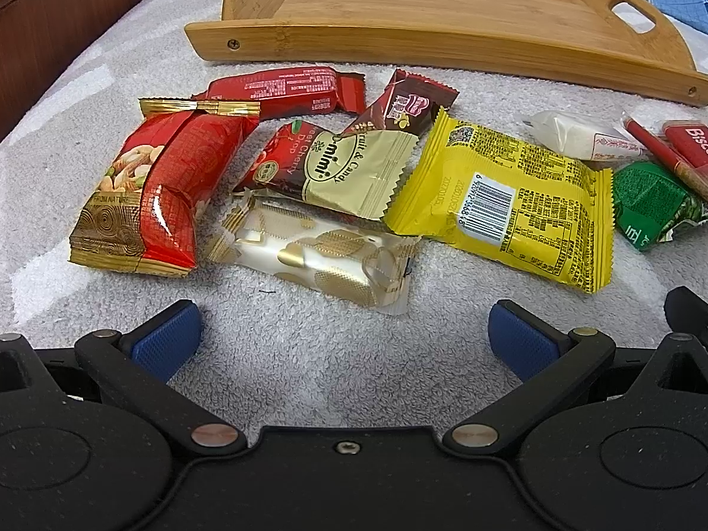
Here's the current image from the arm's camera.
Picture this frame reflected across its horizontal center line. On which side of the gold packet at x=334, y=258, left or right, does the green packet at x=651, y=202 land?
Right.
To make the green packet at x=651, y=202 bump the gold packet at x=334, y=258 by a sideways shove, should the shove go leftward or rightward, as the camera sees it?
Leftward.
